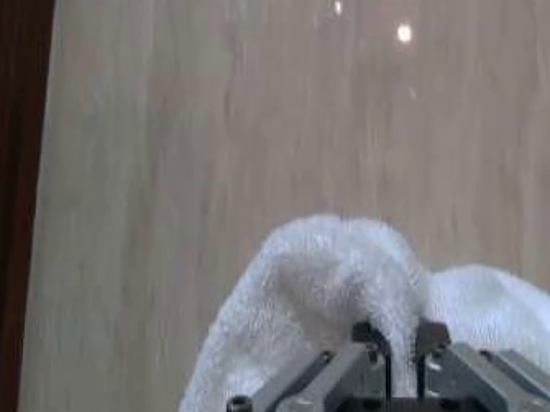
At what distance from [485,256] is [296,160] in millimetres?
136

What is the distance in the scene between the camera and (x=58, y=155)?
1.410ft

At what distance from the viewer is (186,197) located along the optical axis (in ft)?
1.301

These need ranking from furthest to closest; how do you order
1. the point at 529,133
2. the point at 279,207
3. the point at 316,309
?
the point at 279,207 → the point at 529,133 → the point at 316,309

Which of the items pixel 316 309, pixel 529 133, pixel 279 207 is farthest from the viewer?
pixel 279 207

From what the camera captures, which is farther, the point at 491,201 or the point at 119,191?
the point at 119,191

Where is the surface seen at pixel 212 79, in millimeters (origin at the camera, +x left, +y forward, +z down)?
(42, 394, -68)

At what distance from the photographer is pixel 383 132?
1.163ft

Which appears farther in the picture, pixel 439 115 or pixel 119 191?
pixel 119 191

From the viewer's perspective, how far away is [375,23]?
0.359 metres

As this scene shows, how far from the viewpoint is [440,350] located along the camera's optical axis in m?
0.187

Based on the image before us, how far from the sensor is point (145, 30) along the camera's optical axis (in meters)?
0.412

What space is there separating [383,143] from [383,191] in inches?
0.95

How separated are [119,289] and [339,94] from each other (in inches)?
7.44

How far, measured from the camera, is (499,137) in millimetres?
330

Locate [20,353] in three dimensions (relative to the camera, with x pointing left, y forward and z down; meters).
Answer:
(0.179, 0.430, 0.079)

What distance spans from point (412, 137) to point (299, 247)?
0.154 metres

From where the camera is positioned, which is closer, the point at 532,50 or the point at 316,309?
the point at 316,309

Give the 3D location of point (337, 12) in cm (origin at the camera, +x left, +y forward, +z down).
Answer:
(-4.4, 36.7, -10.2)

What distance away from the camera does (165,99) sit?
405 millimetres

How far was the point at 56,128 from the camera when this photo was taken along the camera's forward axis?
1.414ft

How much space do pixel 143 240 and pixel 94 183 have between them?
0.051m

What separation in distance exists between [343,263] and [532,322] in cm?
8.5
